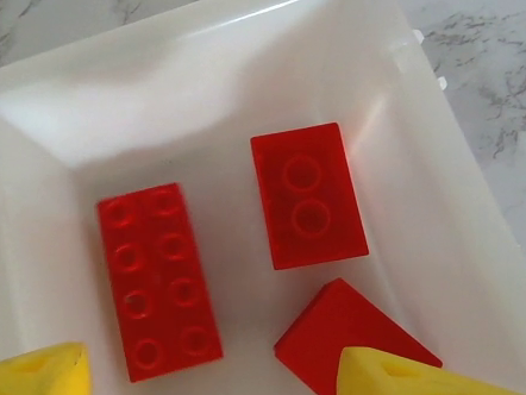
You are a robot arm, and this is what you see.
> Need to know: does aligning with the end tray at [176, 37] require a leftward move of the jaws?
yes
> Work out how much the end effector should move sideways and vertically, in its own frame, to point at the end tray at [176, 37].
0.010 m left / 0.057 m up
